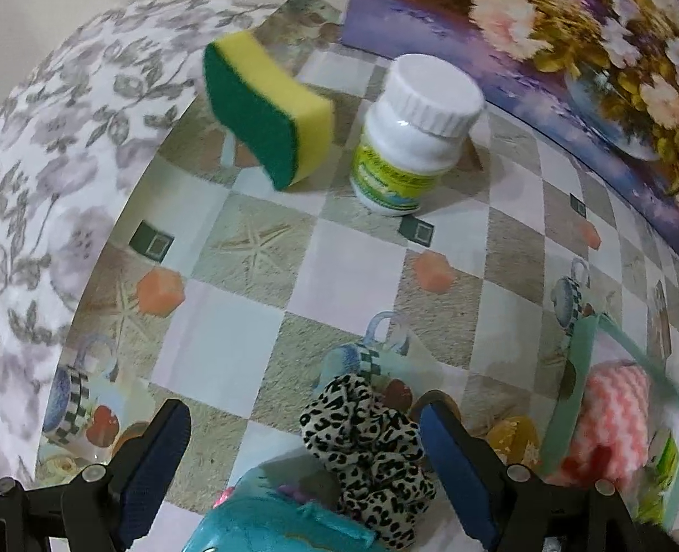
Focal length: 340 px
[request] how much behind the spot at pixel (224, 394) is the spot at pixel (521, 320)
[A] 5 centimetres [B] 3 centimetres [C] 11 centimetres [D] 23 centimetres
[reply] [A]
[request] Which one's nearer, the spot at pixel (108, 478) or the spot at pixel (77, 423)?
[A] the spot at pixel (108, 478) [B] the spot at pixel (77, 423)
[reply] [A]
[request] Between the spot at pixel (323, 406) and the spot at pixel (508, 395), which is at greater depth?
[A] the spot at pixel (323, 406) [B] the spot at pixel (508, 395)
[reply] [B]
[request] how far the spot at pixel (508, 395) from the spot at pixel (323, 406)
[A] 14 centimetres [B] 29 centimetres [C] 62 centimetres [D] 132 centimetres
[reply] [A]
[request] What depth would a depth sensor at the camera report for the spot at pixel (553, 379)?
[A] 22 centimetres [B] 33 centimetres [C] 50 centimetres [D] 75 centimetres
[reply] [A]
